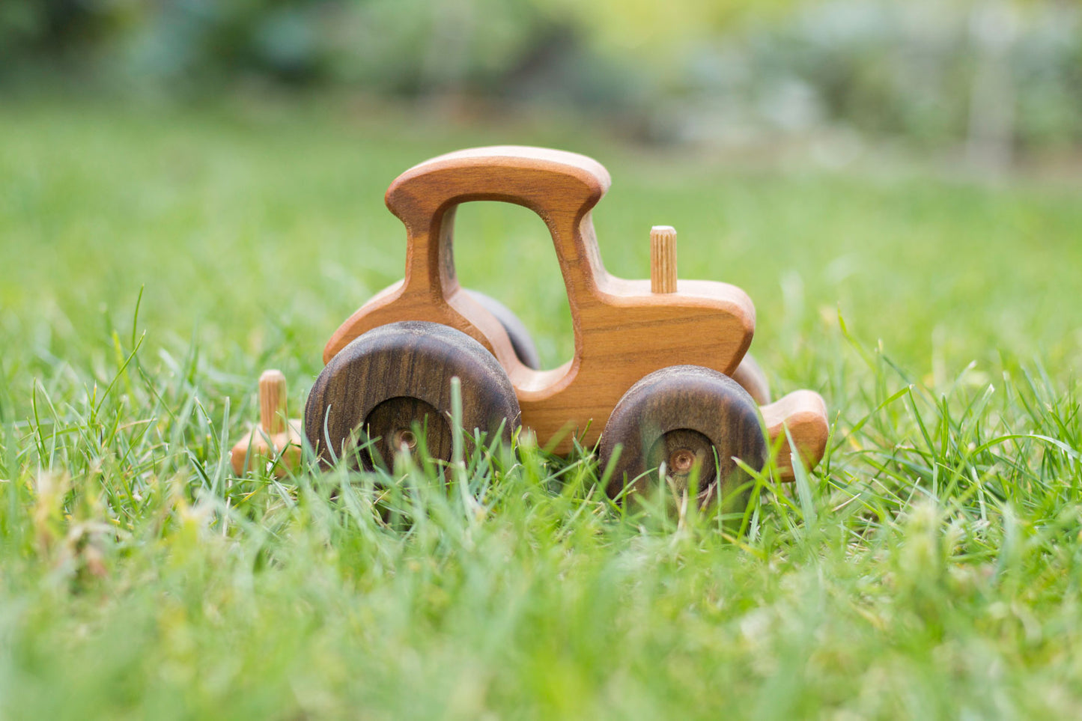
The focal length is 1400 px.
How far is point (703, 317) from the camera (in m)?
0.476
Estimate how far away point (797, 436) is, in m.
0.468
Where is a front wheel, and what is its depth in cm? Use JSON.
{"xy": [685, 435], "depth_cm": 46.1}
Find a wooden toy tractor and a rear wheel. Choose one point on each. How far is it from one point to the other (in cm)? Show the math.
Wooden toy tractor: at (612, 376), depth ≈ 48.5 cm
Rear wheel: at (406, 393), depth ≈ 46.3 cm
Difference across the image ≈ 7.0 cm
Depth difference = 48.5 - 46.3 = 2.2 cm
Distance = √(difference across the image² + depth difference²) = √(7.0² + 2.2²) = 7.3 cm
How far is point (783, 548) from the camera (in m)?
0.451
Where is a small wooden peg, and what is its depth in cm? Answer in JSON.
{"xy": [270, 431], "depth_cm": 50.6}
